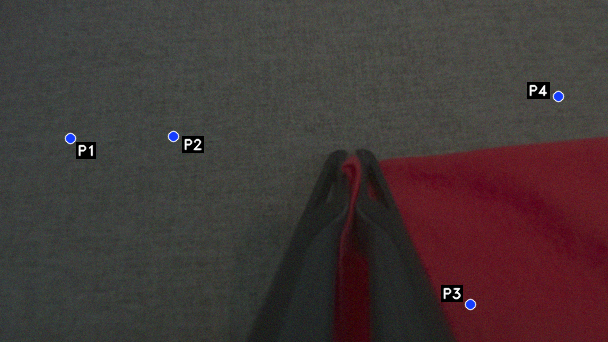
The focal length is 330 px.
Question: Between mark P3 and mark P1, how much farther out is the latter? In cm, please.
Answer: 2.6 centimeters.

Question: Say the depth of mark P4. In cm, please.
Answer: 9.7 centimeters.

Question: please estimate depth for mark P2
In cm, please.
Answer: 10.8 centimeters.

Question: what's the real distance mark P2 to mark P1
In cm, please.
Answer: 3.4 centimeters.

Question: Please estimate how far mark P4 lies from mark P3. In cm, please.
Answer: 7.3 centimeters.

